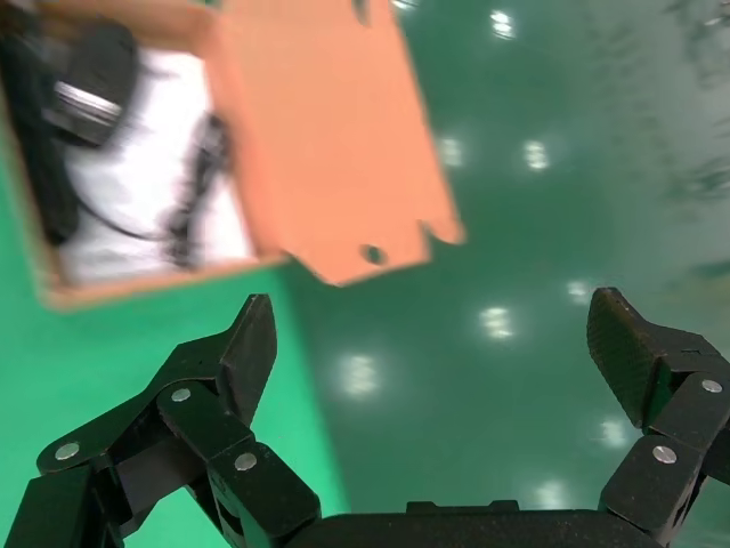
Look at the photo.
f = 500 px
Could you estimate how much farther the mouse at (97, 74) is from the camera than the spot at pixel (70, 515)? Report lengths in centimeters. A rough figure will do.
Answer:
34 centimetres
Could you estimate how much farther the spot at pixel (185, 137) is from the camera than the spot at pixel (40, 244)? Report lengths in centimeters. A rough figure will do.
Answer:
9 centimetres
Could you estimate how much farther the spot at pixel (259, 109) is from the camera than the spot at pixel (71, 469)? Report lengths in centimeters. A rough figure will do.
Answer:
36 centimetres
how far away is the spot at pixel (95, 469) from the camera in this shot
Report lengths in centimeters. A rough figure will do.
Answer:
9 centimetres
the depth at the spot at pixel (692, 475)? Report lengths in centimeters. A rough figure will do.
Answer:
7 centimetres
